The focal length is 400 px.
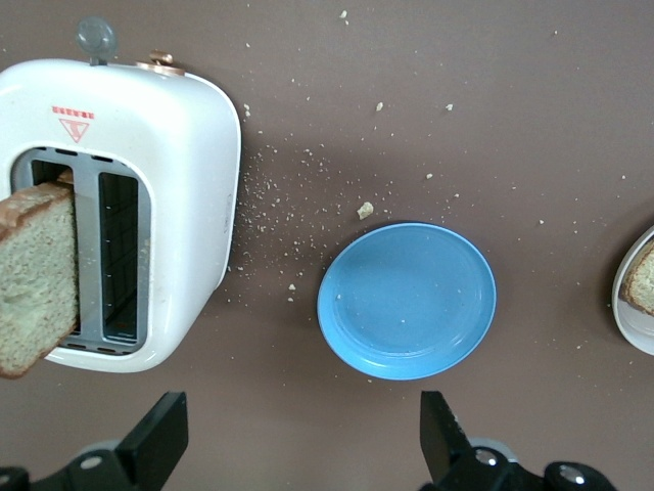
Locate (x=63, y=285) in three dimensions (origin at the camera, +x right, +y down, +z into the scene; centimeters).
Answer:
(-18.2, 2.5, 26.8)

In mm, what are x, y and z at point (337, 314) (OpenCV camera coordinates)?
(8, 75, 460)

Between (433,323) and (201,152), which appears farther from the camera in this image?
(433,323)

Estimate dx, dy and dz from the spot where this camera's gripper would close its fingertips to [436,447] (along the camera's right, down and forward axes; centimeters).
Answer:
(4.4, 0.0, -4.0)

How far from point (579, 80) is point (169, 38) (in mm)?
389

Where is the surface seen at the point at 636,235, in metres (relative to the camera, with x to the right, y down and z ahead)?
(0.338, -0.015, 0.434)

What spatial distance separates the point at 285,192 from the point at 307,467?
400 mm

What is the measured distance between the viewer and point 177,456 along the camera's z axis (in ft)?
0.465

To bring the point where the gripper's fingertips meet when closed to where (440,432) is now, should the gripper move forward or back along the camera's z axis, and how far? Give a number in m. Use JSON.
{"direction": "back", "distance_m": 0.045}

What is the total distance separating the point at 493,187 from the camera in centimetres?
41.4

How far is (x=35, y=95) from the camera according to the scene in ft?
0.747

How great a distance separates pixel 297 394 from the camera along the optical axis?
0.513 meters

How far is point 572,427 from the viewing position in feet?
1.758

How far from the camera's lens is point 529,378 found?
19.92 inches

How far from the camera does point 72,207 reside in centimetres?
26.0

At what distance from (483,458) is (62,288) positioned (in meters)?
0.278

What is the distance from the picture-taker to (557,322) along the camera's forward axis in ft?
1.558

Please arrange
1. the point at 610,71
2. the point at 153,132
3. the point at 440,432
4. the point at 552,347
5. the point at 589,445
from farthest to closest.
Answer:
the point at 589,445
the point at 552,347
the point at 610,71
the point at 153,132
the point at 440,432

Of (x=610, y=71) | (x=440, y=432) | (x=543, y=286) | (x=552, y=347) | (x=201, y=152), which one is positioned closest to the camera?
(x=440, y=432)

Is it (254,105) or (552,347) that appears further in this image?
(552,347)

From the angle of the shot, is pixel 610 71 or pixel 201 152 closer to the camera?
pixel 201 152

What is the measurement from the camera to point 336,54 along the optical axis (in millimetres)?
367

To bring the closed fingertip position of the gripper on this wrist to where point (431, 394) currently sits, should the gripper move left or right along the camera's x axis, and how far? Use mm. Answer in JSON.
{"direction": "right", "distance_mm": 46}

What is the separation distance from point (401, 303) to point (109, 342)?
11.66 inches

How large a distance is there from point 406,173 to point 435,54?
0.113 metres

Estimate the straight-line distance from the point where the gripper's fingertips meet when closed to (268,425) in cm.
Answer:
41.5

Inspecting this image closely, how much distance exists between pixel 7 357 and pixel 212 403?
1.063 feet
